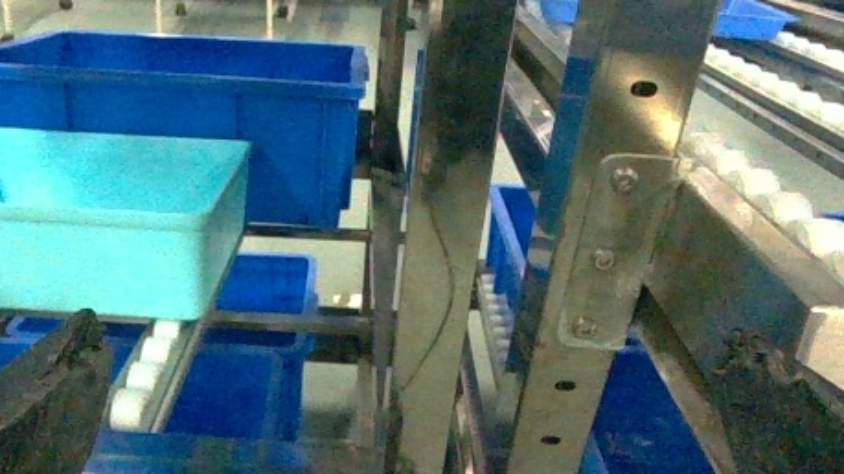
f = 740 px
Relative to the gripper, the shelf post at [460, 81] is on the right.
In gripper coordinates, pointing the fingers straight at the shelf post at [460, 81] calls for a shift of 4 cm to the right and 6 cm down.
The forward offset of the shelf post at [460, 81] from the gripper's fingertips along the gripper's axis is 23 cm.
